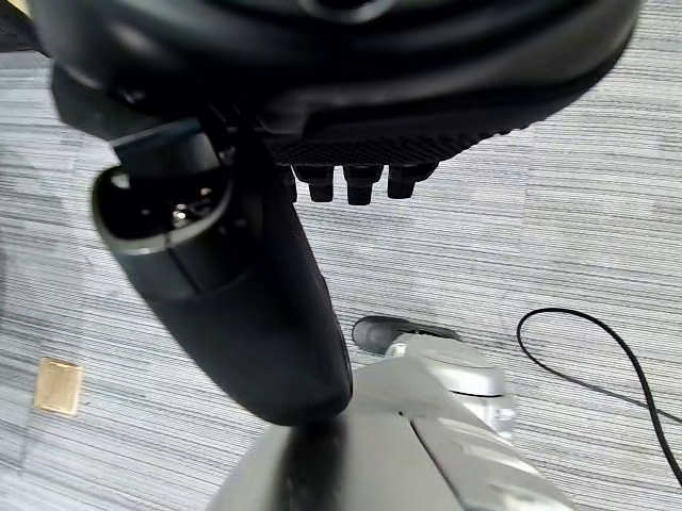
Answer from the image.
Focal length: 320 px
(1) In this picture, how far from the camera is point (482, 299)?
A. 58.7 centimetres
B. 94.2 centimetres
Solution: A
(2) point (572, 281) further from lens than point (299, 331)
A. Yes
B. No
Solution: A
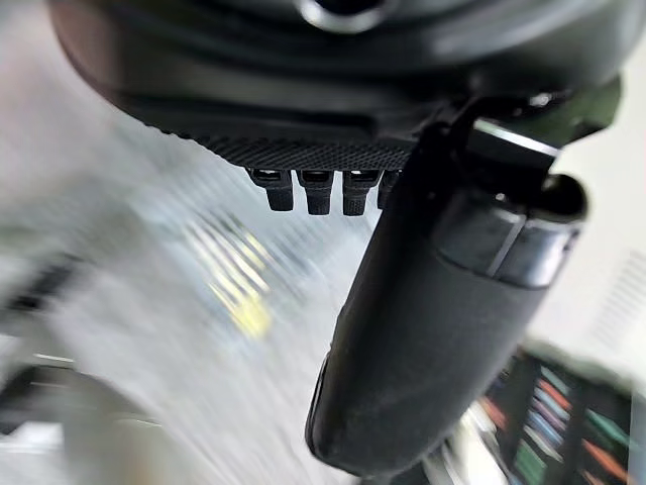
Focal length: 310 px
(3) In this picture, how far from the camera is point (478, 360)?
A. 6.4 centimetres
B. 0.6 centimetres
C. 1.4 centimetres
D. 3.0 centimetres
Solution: A
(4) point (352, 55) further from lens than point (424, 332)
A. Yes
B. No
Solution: B
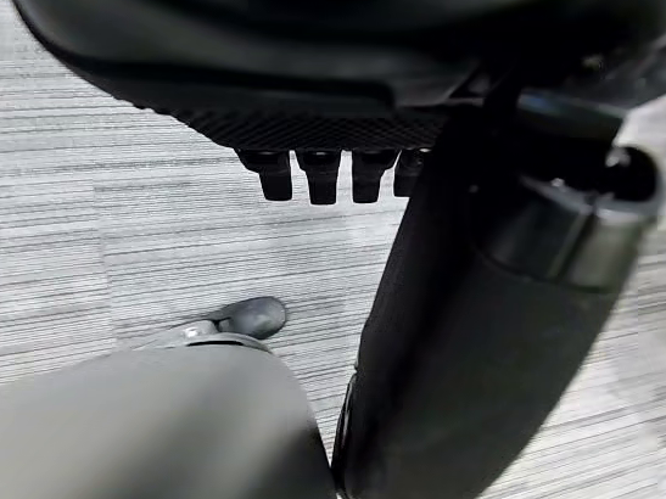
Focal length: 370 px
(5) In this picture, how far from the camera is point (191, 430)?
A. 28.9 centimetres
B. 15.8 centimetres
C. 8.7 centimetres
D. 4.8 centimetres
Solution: C
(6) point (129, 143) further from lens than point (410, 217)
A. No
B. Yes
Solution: B
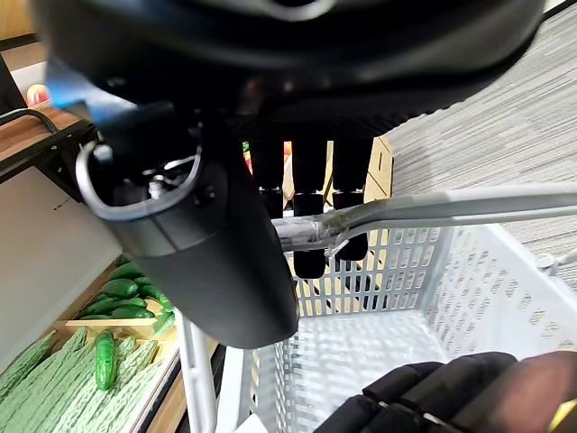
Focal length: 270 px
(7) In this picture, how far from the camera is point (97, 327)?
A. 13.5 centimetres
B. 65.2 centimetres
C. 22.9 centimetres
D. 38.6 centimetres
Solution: B
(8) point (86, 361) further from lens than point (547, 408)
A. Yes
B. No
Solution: A
